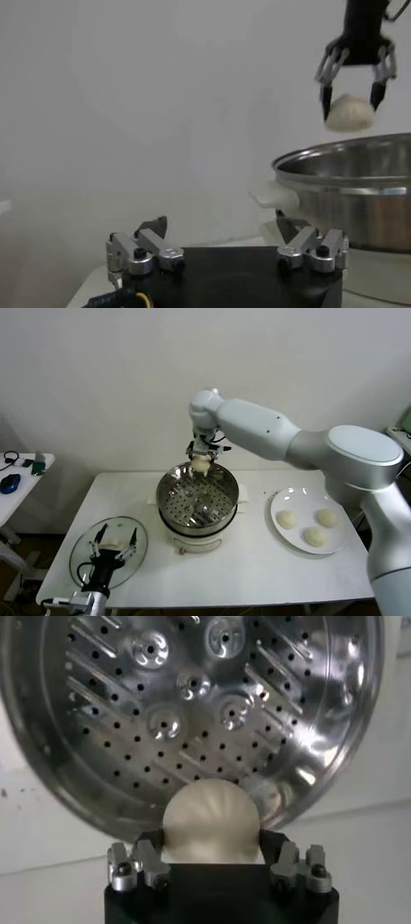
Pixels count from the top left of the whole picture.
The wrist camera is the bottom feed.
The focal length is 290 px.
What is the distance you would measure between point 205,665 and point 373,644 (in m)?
0.146

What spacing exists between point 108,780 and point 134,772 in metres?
0.029

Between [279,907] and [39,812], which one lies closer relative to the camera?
[279,907]

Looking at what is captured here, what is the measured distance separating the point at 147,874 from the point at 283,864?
0.239 ft

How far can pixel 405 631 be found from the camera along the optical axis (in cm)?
45.2

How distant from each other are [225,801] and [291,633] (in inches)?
7.33

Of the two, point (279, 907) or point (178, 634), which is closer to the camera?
point (279, 907)

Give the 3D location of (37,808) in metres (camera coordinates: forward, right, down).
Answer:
(0.473, -0.276, 0.063)

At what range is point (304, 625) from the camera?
0.948 ft

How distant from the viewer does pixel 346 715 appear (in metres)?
0.271

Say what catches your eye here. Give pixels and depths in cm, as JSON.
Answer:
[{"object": "steamer floor", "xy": [185, 699], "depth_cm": 30.2}, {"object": "bun", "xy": [210, 816], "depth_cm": 22.2}]

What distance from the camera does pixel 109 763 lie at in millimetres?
313

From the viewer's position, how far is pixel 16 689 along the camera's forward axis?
217mm

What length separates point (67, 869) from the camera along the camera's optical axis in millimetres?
516

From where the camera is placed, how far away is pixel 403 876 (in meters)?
0.427

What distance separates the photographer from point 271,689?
0.310 meters

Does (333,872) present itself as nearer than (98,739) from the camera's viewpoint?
No

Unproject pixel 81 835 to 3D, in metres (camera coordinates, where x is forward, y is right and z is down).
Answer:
(0.505, -0.216, 0.113)
